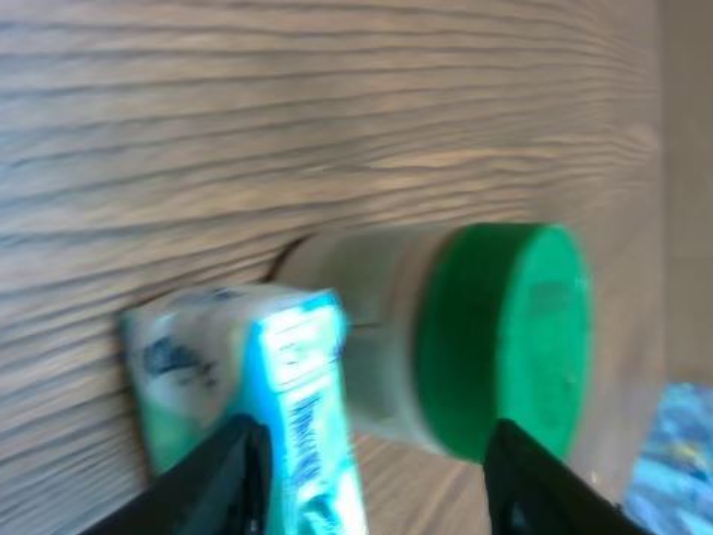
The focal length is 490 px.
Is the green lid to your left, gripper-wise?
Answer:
No
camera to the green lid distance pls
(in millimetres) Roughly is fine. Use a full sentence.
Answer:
The z-distance from the camera to the green lid is 107mm.
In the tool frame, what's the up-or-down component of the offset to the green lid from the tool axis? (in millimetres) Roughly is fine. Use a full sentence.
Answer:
In the eye-in-hand camera, the up/down gap between the gripper's aim and the green lid is 18mm up.
